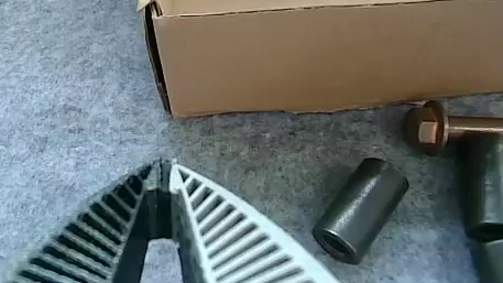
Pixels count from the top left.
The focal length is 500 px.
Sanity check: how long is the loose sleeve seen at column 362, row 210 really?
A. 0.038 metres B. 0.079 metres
A
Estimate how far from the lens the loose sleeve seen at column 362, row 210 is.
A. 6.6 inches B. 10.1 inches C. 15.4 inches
A
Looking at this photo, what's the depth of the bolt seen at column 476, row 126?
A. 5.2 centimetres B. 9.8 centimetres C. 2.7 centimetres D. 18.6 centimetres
D
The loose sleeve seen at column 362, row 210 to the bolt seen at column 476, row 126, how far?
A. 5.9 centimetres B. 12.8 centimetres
A
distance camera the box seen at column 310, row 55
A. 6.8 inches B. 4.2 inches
A
